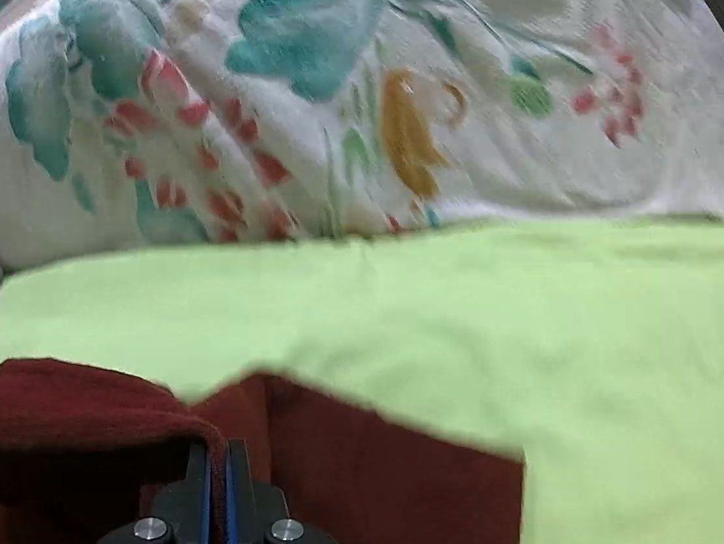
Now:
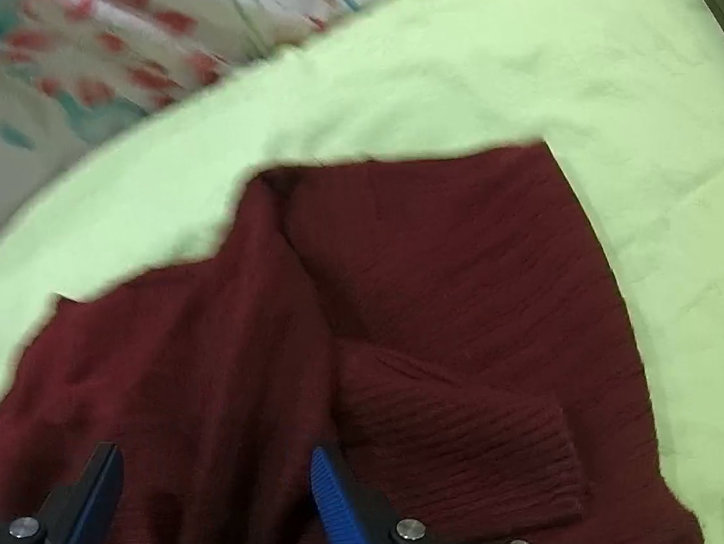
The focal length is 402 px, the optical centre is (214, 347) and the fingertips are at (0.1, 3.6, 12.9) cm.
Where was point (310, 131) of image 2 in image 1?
[336, 350]
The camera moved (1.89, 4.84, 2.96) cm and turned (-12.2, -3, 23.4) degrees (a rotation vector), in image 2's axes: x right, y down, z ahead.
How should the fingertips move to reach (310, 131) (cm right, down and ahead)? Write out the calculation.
In image 1: (336, 350)
Lens distortion: too large to triangulate
Depth by eye ~ 22.9 cm
Right of the camera ~ 6.3 cm
Down from the camera ~ -14.0 cm
Offset = (right, down, depth) - fingertips = (6.3, -14.0, 22.9) - (0.1, 3.6, 12.9) = (6.2, -17.6, 10.0) cm
Would the fingertips close on that exact spot? no
